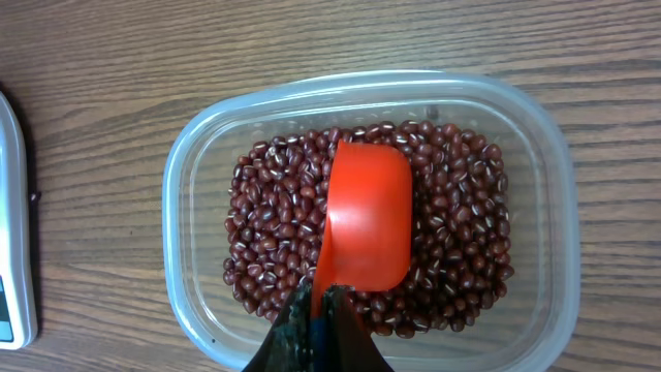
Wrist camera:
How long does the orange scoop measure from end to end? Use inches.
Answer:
2.2
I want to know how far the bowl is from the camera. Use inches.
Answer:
5.4
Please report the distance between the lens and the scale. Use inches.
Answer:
9.7
